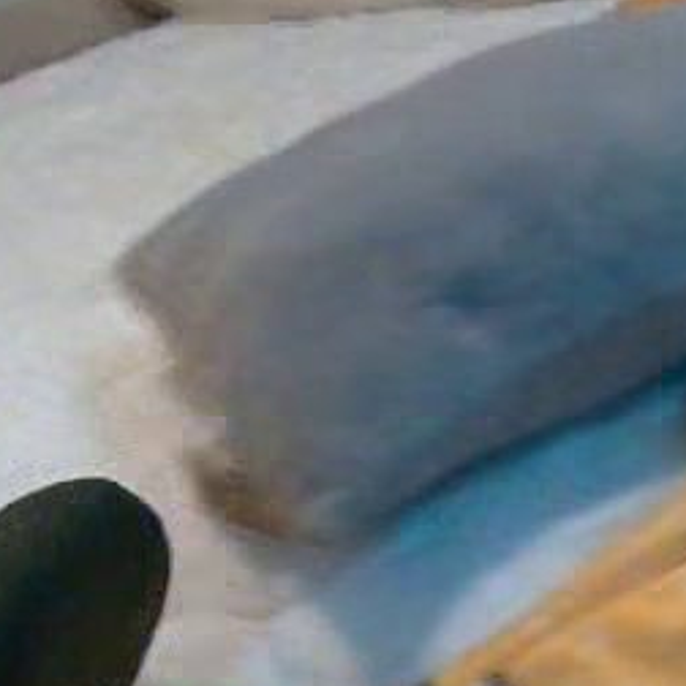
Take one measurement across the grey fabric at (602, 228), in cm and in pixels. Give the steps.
Real size ≈ 16.5 cm
Opposite edges: (506, 47), (673, 361)
Size in pixels = √((673 − 506)² + (361 − 47)²) = 356 px
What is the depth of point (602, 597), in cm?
40.7
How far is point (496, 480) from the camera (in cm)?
49.1
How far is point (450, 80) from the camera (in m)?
0.506
